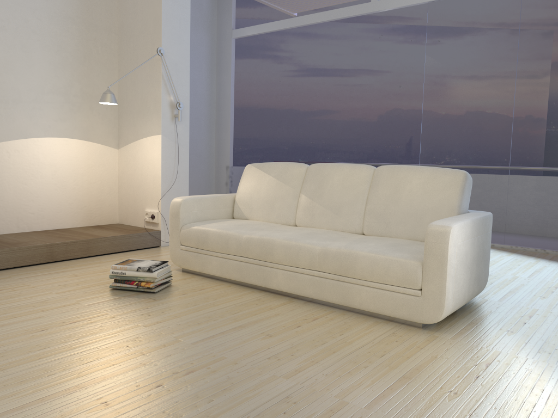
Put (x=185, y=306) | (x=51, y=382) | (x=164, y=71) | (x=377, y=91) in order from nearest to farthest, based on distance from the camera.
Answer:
(x=51, y=382), (x=185, y=306), (x=164, y=71), (x=377, y=91)

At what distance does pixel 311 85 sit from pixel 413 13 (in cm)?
298

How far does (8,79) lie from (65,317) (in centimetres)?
261

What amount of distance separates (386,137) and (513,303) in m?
8.34

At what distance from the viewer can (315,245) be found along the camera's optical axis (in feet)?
9.62

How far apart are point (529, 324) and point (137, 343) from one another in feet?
6.82

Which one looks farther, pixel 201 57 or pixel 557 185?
pixel 201 57

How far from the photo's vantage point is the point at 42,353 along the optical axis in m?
2.09

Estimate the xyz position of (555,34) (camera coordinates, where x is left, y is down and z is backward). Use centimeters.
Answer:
(-275, -174, -481)

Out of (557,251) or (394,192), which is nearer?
(394,192)

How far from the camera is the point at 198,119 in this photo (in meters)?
7.47

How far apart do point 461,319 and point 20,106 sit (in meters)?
3.96

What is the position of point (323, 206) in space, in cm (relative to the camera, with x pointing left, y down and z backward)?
(-33, -2, -351)

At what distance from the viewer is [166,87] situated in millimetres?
4620

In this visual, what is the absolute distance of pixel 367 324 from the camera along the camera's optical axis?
260 centimetres

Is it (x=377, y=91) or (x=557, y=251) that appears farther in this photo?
(x=377, y=91)

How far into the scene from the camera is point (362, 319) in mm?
2677

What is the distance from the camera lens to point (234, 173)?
772cm

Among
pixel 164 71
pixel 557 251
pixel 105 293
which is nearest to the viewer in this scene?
pixel 105 293

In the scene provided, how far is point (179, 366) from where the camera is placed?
6.56 feet

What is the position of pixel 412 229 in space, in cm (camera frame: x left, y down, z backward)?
(-85, 13, -309)

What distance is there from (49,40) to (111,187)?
1.50 meters

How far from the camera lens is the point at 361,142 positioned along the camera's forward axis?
11.0m
